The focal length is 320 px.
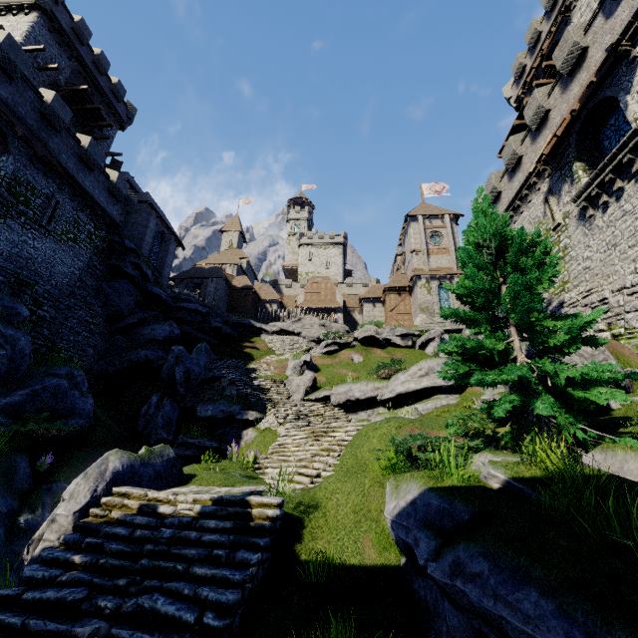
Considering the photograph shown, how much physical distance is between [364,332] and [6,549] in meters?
23.1

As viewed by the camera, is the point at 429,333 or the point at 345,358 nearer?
the point at 345,358

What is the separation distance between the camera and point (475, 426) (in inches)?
280

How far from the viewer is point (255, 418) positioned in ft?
51.5

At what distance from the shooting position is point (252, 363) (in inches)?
998

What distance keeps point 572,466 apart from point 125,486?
8.93 meters

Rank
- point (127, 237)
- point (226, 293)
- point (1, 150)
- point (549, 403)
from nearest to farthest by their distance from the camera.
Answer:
point (549, 403) < point (1, 150) < point (127, 237) < point (226, 293)

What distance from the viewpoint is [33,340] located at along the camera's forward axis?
58.5 ft

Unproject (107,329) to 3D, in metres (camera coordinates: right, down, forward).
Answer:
(-15.82, 0.78, 23.83)

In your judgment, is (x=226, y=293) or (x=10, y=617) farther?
(x=226, y=293)

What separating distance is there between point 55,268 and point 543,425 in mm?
26146

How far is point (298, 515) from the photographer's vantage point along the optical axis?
23.5 ft

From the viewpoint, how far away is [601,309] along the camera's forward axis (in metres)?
7.38

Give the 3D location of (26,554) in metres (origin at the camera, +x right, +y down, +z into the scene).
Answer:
(-6.06, 4.88, 6.61)

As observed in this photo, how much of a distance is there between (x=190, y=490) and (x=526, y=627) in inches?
304

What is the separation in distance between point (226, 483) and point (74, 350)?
17.6 metres

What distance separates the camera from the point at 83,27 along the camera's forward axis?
28.4 meters

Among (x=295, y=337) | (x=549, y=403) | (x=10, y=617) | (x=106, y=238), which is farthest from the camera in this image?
(x=295, y=337)

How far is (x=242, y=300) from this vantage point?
138 feet

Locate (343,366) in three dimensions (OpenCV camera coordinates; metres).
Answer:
(1.82, 3.53, 23.81)

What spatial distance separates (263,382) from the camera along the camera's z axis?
20.8 m

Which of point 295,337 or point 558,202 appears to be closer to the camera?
point 558,202

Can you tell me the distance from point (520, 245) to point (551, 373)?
344 cm
